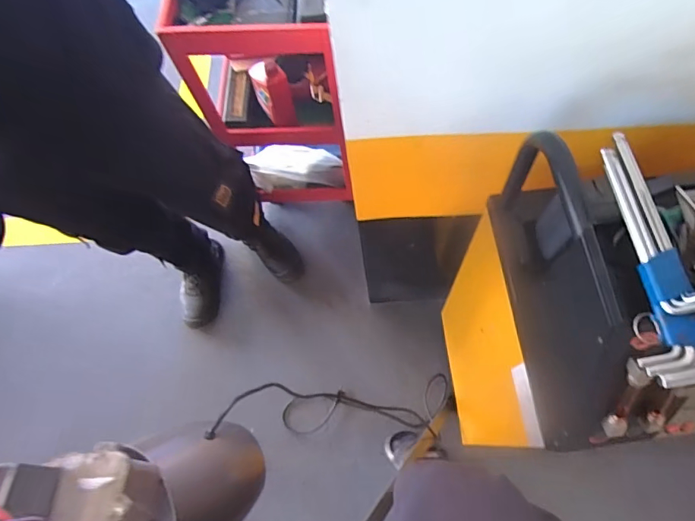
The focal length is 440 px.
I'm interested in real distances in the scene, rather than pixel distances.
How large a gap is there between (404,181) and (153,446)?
525mm

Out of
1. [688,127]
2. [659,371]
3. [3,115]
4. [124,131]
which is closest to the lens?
[659,371]

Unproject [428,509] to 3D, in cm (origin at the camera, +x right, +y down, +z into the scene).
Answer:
(10.4, 31.4, 55.1)

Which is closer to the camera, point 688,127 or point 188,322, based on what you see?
point 688,127

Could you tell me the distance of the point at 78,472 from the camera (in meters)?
0.26

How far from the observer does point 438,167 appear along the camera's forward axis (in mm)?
725

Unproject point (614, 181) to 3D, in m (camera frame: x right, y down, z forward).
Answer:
(0.242, -0.072, 0.380)

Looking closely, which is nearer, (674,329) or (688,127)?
(674,329)

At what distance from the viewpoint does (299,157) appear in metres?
1.37

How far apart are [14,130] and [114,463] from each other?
686 millimetres

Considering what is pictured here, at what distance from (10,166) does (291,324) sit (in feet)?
2.70

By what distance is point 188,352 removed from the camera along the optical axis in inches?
56.79

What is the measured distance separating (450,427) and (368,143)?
868 mm

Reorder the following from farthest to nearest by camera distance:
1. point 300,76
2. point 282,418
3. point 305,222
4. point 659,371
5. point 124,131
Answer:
1. point 305,222
2. point 282,418
3. point 300,76
4. point 124,131
5. point 659,371

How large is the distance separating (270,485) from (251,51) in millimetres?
1058

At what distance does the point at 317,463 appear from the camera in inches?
47.57

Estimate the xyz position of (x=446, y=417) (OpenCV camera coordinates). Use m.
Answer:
(0.276, 0.435, 1.208)

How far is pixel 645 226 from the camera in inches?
14.12

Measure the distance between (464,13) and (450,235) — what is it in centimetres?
57.0

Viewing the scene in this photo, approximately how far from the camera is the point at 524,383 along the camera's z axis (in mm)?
597

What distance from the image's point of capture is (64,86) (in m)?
0.73

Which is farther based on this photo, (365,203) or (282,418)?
(282,418)

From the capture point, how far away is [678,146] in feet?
2.10
